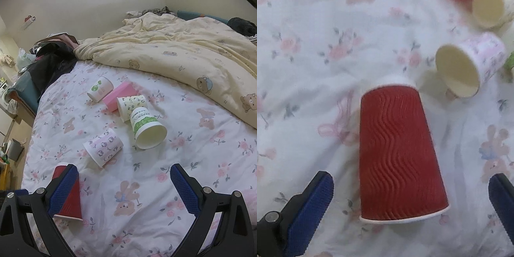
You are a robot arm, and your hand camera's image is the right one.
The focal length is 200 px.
Set the gripper width for the red ribbed paper cup at (399,154): how wide is it, in mm?
roughly 68 mm
The red ribbed paper cup at (399,154) is how far from the camera, in mm?
Close to 162 mm.
